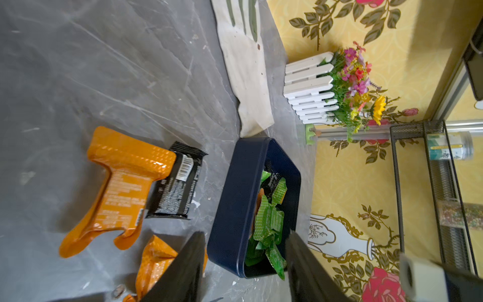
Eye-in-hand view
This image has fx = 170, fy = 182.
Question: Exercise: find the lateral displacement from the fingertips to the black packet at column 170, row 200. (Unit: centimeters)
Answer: left by 7.4

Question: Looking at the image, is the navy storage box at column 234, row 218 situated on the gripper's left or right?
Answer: left

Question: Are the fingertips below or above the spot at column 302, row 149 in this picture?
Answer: Below

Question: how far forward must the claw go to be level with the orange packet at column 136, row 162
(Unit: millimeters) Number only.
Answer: 67

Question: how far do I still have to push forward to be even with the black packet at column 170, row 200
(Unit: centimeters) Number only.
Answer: 6.8

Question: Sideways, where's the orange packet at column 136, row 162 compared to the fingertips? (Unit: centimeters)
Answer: left by 9.5

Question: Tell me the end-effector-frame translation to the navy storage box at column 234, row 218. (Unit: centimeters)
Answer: left by 1.1, down by 9.7, forward by 10.1

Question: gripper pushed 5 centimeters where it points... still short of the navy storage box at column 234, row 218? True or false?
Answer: True

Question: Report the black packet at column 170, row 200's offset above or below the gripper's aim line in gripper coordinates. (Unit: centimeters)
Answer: down by 3.6

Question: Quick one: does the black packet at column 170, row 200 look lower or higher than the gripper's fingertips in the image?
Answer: Higher

